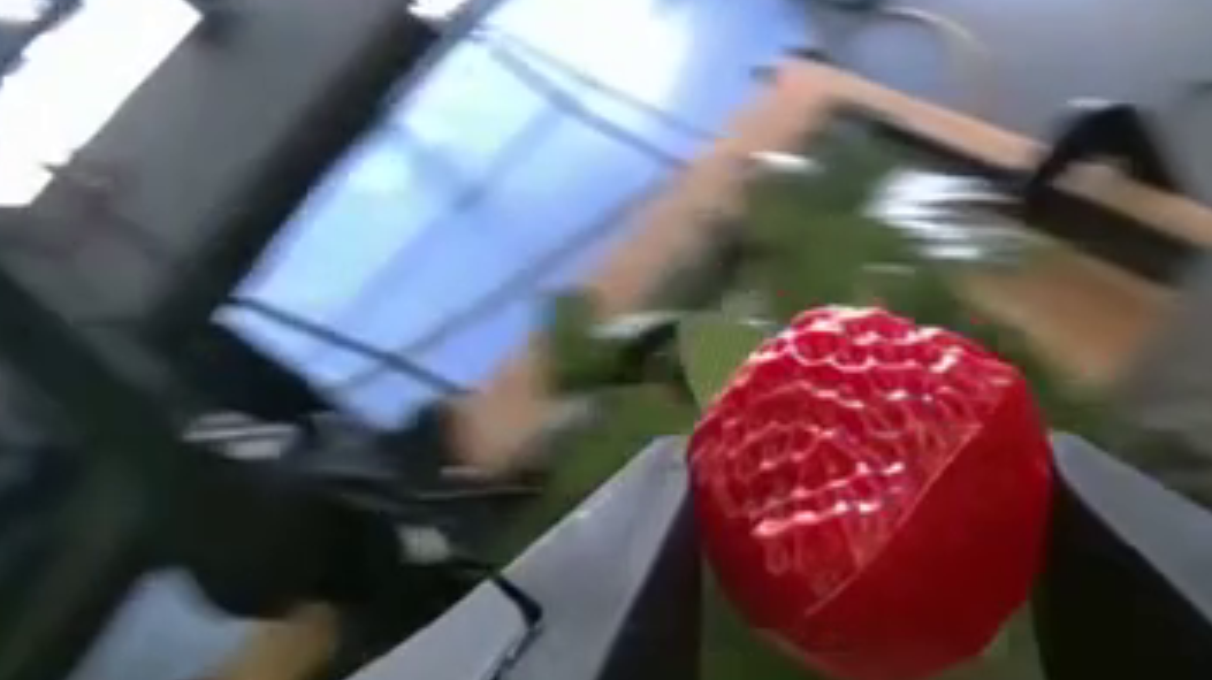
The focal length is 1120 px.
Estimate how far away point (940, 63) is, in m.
2.168
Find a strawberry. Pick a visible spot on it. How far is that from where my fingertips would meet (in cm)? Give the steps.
Where the fingertips would meet: at (879, 472), depth ≈ 10.9 cm
Strawberry: at (871, 491), depth ≈ 8.5 cm
Forward = object depth − fingertip depth = 8.5 − 10.9 = -2.4 cm
Right of the fingertips ≈ -0.3 cm
Down from the fingertips ≈ -0.3 cm
Straight-line distance = √(forward² + right² + down²) = √((-2.4)² + (-0.3)² + (-0.3)²) = 2.4 cm
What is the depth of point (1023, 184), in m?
0.547
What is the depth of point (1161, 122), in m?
1.761
